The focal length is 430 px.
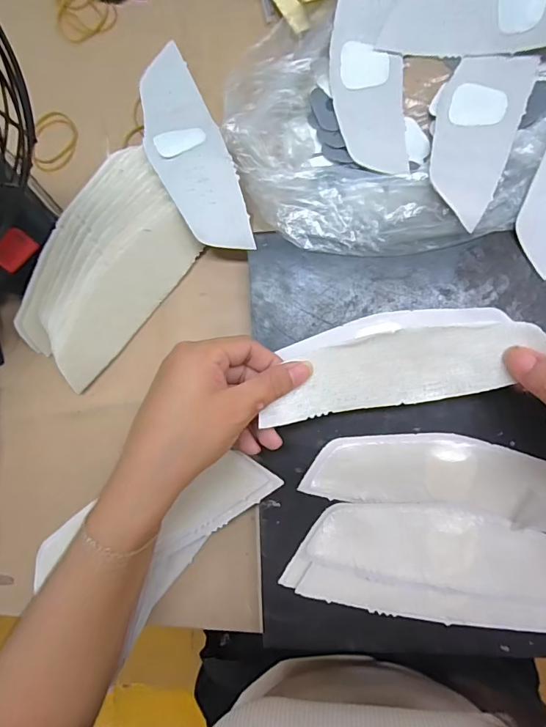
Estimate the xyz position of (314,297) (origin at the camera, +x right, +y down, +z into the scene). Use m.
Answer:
(0.031, -0.049, 0.321)

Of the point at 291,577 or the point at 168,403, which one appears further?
the point at 291,577

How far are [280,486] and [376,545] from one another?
0.076 metres

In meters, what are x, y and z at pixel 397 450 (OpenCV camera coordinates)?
(0.088, 0.062, 0.308)

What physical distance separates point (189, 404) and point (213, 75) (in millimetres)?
286

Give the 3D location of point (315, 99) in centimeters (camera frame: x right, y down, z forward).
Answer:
(3.4, -20.9, 34.3)

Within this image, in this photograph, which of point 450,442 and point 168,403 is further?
point 450,442

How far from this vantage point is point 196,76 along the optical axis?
35.9 cm

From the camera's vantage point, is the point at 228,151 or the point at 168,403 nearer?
the point at 168,403

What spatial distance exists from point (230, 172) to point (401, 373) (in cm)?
19.3

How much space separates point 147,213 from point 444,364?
234 mm

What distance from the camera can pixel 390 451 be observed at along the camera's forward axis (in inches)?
12.13

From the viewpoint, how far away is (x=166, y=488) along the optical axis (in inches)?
9.07

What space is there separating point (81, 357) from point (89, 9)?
303mm

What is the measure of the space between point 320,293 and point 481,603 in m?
0.241

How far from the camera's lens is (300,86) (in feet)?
1.088

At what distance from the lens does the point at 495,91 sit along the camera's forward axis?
0.320m

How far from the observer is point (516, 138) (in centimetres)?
31.1

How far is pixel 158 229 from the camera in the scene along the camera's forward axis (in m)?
0.322

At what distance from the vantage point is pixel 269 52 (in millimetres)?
339

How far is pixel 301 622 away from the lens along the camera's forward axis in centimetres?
31.1
